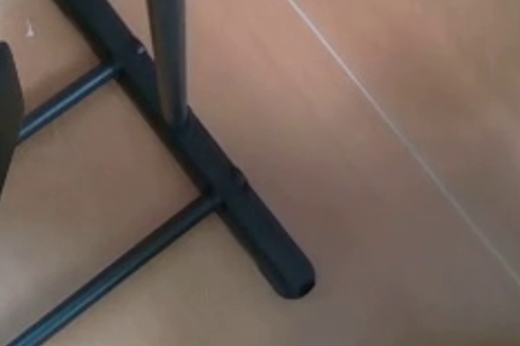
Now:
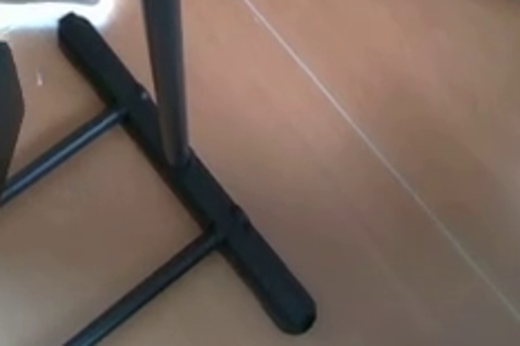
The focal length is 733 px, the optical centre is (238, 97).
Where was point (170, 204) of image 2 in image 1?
[167, 164]
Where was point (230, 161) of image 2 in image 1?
[230, 121]
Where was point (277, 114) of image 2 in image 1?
[280, 72]
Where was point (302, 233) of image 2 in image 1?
[303, 196]
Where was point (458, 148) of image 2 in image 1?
[466, 111]
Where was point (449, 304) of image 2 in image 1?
[451, 271]
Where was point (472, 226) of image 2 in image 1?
[477, 192]
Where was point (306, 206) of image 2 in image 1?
[308, 168]
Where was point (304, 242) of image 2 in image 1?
[305, 205]
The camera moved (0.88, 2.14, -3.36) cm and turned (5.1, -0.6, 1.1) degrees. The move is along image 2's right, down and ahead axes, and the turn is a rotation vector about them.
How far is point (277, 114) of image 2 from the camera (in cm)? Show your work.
Same point in image 1: (280, 72)
Lens distortion: small
Without the rotation = (280, 72) rotated by (-5.1, 0.6, -1.1) degrees = (288, 136)
Parallax in y = 136 - 114 = 22 px
Pixels from centre = 136 - 97 = 39 px
Depth = (focal length * move down - pixels from centre * move ahead) / parallax = (733 * 2.14 - 39 * (-3.36)) / 22 = (1568.62 - (-131.04)) / 22 = 1699.66 / 22 = 77.3 cm
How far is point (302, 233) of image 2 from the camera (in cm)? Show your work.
Same point in image 1: (303, 196)
Lens distortion: small
Without the rotation = (303, 196) rotated by (-5.1, 0.6, -1.1) degrees = (314, 262)
Parallax in y = 262 - 233 = 29 px
Pixels from centre = 262 - 97 = 165 px
Depth = (focal length * move down - pixels from centre * move ahead) / parallax = (733 * 2.14 - 165 * (-3.36)) / 29 = (1568.62 - (-554.4)) / 29 = 2123.02 / 29 = 73.2 cm
